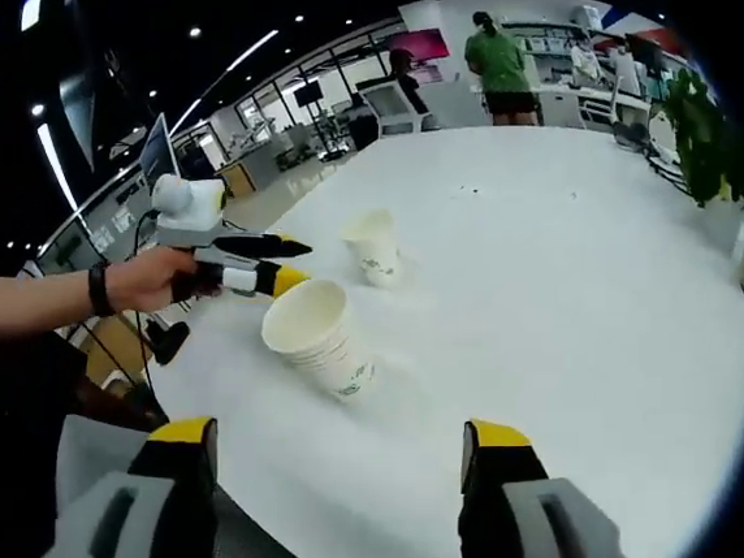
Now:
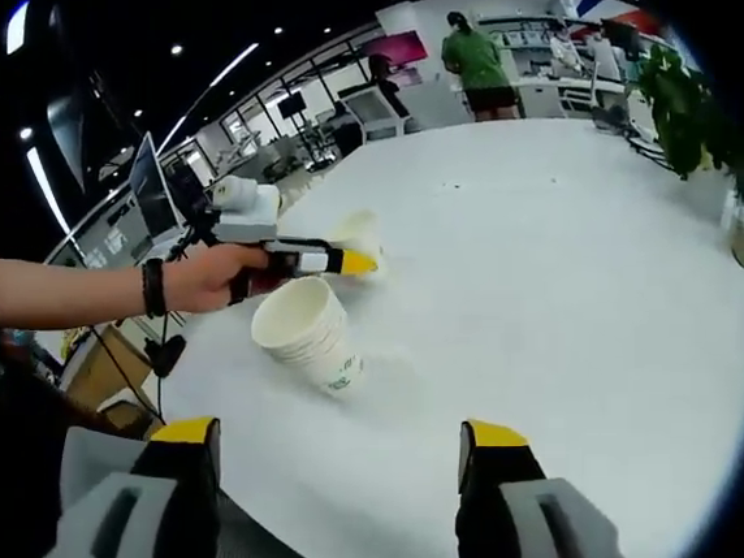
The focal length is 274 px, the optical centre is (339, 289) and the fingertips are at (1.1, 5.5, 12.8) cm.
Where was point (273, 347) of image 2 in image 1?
[285, 353]
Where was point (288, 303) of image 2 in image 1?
[302, 306]
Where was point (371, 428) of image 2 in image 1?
[378, 435]
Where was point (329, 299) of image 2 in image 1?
[346, 305]
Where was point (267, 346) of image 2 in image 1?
[278, 351]
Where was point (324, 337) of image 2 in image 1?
[338, 345]
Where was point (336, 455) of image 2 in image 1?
[340, 461]
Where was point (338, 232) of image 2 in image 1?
[354, 231]
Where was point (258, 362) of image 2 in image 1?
[263, 360]
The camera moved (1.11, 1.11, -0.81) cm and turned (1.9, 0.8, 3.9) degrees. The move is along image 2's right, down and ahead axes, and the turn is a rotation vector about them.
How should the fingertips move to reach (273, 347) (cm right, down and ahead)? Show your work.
Match in image 1: (285, 353)
Lens distortion: small
Corrected for the turn = (285, 353) rotated by (-1.9, -0.8, -3.9) degrees = (285, 367)
Parallax in y = 367 - 347 = 20 px
Pixels from centre = 367 - 289 = 78 px
Depth = (focal length · move down - pixels from centre · move ahead) / parallax = (274 · 1.11 - 78 · (-0.81)) / 20 = (304.14 - (-63.18)) / 20 = 367.32 / 20 = 18.4 cm
Right of the camera ≈ -4.5 cm
Down from the camera ≈ 4.1 cm
Offset = (right, down, depth) - fingertips = (-4.5, 4.1, 18.4) - (1.1, 5.5, 12.8) = (-5.6, -1.4, 5.6) cm
Between the fingers? no
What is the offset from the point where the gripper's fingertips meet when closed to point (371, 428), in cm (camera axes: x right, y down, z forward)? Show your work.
Match in image 1: (378, 435)
Lens distortion: too large to triangulate
Depth by eye ≈ 22.5 cm
Right of the camera ≈ 2.9 cm
Down from the camera ≈ 12.7 cm
Offset = (right, down, depth) - fingertips = (2.9, 12.7, 22.5) - (1.1, 5.5, 12.8) = (1.8, 7.2, 9.7) cm
Between the fingers? no
